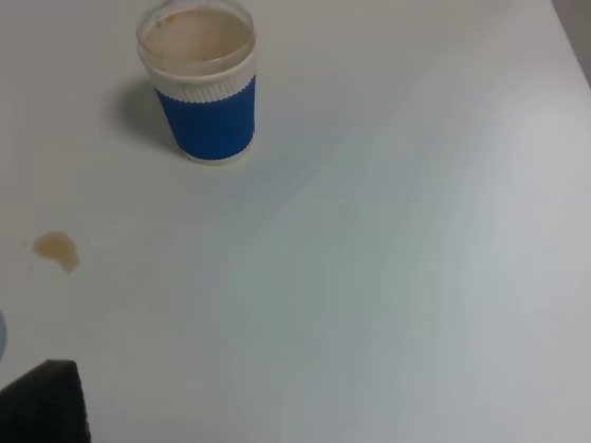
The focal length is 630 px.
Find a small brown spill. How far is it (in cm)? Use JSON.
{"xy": [57, 247], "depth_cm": 41.1}
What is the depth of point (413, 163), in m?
0.467
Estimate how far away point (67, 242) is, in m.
0.414
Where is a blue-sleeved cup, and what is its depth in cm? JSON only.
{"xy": [198, 44], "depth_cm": 43.8}
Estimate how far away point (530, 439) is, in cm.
34.1
